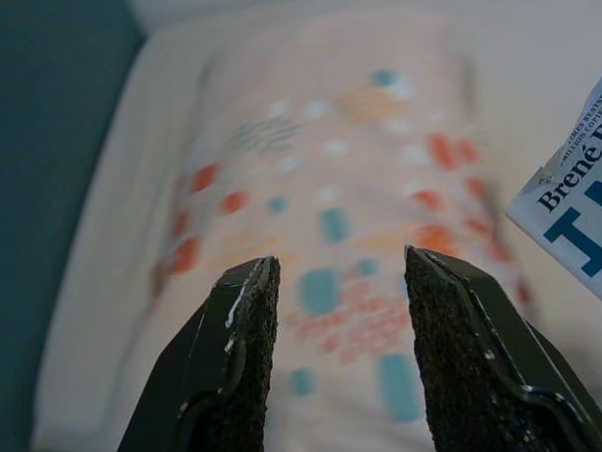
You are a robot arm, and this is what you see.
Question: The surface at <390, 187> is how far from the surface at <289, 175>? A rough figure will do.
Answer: 81 mm

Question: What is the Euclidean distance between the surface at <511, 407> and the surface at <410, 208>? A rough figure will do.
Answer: 250 mm

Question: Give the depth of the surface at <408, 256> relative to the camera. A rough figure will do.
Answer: 111 mm

